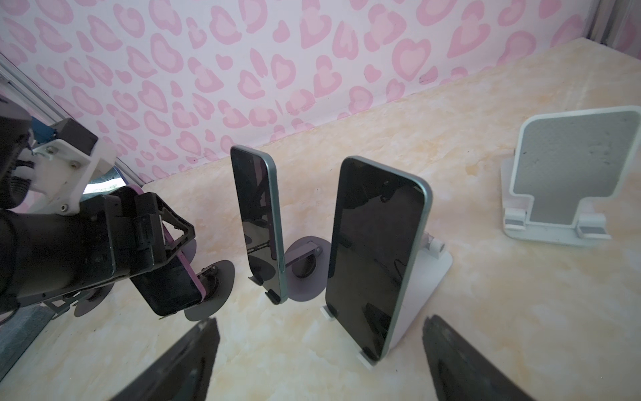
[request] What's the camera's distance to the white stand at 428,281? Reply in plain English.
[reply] About 21.9 centimetres.
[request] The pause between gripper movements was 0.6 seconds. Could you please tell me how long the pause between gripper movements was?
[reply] The pause between gripper movements was 0.6 seconds.
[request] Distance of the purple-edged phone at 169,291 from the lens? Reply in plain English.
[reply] About 26.6 centimetres.
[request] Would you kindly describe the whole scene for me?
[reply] Several phone-like devices with dark screens are propped up on stands, and an empty white stand with a grey panel sits off to the right. Black mechanical parts reach in from the left, and two blurry dark shapes appear at the bottom edge. The backdrop is covered with pink hearts.
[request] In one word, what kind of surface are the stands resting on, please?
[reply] Tabletop
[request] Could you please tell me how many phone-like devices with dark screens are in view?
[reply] Three devices.
